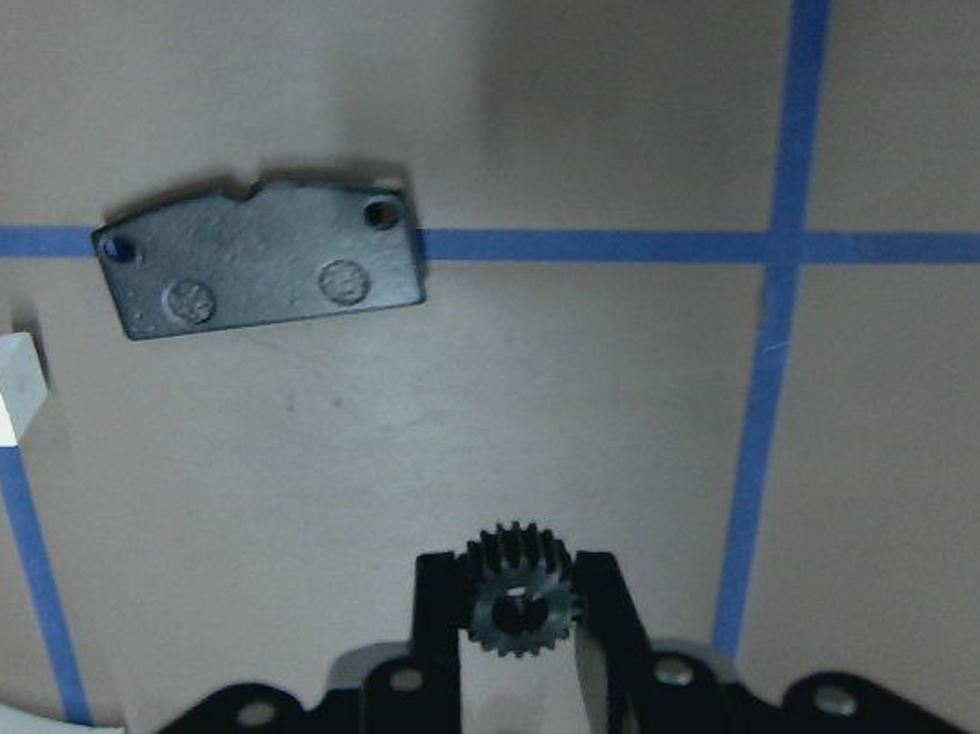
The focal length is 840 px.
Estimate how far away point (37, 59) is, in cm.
22.4
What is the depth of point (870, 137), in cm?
22.8
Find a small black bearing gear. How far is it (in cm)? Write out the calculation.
Location: (524, 598)
Edge pixels: (515, 522), (525, 650)
Size in the image = sqrt((525 - 515)^2 + (650 - 522)^2) = 128 px
Physical size ≈ 2.1 cm
Distance = focal length * physical size / size in the image = 840 * 2.1 / 128 = 13.8 cm
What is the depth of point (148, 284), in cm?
23.8
